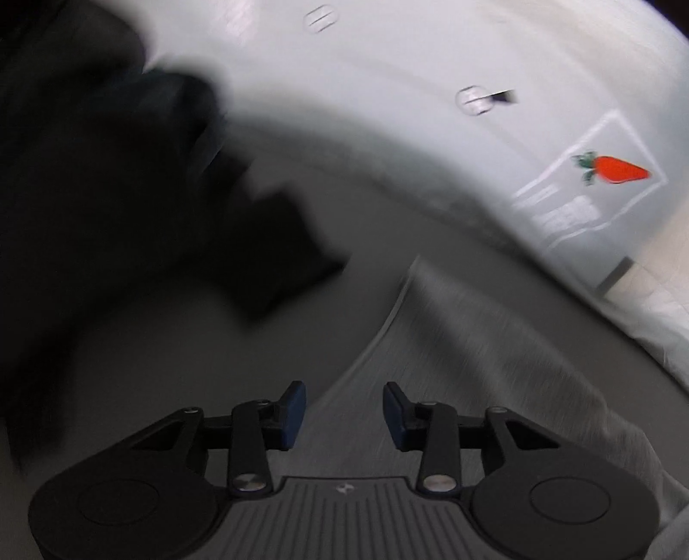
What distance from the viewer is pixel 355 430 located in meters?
0.204

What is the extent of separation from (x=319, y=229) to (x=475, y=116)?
0.189m

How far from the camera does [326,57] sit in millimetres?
269

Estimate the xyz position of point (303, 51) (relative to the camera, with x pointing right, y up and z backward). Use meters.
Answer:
(-0.048, 0.295, -0.273)

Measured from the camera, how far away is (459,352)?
0.245m

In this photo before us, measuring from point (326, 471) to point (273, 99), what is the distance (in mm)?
426

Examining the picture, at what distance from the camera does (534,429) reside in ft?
0.257

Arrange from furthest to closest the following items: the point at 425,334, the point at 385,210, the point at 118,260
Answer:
1. the point at 385,210
2. the point at 425,334
3. the point at 118,260

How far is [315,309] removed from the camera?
0.835 feet

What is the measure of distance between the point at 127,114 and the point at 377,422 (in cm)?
29.7

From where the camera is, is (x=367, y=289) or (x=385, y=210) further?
(x=385, y=210)

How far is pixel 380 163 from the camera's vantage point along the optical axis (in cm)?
34.7

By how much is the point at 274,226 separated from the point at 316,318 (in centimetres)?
9.7

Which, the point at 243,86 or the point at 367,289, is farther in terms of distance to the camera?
the point at 243,86

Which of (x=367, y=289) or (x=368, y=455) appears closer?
(x=368, y=455)

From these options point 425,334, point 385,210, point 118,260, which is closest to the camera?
point 118,260

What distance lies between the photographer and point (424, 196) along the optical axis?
1.140ft

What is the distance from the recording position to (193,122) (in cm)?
19.6

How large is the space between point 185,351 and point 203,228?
98 millimetres

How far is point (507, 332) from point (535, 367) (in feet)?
0.134

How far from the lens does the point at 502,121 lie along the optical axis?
0.229 meters

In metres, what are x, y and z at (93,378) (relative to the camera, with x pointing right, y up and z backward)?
(-0.207, -0.054, -0.200)

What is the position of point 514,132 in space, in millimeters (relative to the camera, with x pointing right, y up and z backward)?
(152, 163, -229)
